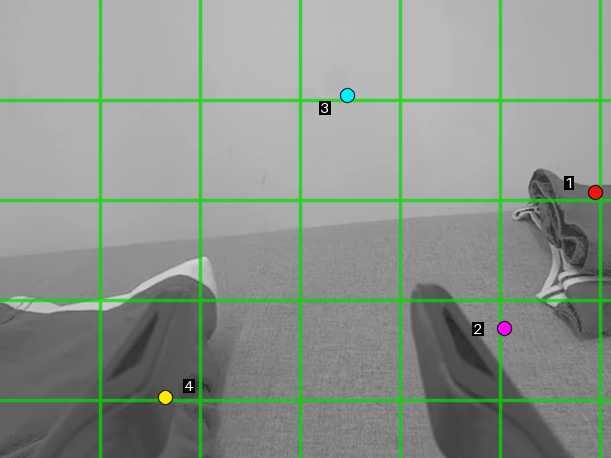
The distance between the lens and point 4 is 8.9 cm.
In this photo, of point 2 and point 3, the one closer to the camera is point 2.
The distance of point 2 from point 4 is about 25.1 cm.
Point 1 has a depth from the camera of 38.4 cm.
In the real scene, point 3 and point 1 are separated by 29.0 cm, point to point.
